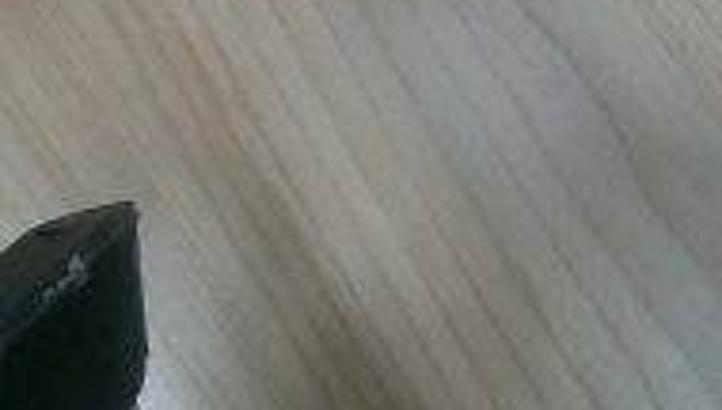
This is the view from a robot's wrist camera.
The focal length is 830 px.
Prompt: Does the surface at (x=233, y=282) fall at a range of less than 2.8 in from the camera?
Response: no

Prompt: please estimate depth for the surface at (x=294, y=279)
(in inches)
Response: 5.5 in

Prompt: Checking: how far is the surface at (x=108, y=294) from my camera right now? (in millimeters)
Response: 88 mm

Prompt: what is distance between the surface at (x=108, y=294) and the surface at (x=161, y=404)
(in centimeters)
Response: 5.4 cm

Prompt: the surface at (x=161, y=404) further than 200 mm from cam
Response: no

